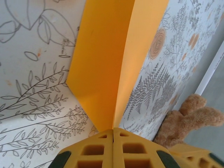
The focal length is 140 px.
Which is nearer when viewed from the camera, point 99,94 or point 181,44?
point 99,94

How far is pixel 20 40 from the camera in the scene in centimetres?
6.3

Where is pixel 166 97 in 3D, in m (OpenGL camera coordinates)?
(0.148, -0.037, -0.364)

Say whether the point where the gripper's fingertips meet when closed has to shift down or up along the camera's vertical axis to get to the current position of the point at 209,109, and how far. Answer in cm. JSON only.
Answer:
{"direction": "down", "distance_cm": 4.1}

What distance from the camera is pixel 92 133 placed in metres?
0.152

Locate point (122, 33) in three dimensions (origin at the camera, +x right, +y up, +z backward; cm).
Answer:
(0.6, 2.8, -7.6)

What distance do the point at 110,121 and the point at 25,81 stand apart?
5.6cm

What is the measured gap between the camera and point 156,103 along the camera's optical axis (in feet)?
1.018

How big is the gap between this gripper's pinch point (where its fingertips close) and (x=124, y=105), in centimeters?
2.2

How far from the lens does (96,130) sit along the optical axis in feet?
0.511

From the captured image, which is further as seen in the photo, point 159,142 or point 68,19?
point 159,142

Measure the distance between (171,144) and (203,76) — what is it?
0.338m

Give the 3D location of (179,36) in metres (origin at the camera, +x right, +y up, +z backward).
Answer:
(0.113, 0.079, -0.226)

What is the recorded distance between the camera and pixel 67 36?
8.0 centimetres

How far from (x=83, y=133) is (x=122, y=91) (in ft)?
0.241

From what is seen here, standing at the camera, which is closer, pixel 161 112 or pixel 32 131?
pixel 32 131

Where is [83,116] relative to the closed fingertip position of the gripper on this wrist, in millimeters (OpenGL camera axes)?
(-27, 5, -32)

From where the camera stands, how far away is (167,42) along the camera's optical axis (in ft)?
0.650

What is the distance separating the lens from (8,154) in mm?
85

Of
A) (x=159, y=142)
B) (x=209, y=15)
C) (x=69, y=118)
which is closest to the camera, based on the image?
(x=69, y=118)

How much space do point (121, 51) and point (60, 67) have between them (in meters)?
0.039

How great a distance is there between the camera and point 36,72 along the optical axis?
75mm

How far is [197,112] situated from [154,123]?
0.467 feet

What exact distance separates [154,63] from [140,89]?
0.140ft

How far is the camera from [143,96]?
22.4cm

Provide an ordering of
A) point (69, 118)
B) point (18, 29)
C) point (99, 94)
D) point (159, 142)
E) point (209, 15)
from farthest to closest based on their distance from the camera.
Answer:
point (159, 142) → point (209, 15) → point (69, 118) → point (99, 94) → point (18, 29)

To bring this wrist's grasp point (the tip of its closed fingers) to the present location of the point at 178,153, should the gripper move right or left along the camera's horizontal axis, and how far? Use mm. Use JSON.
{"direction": "right", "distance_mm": 63}
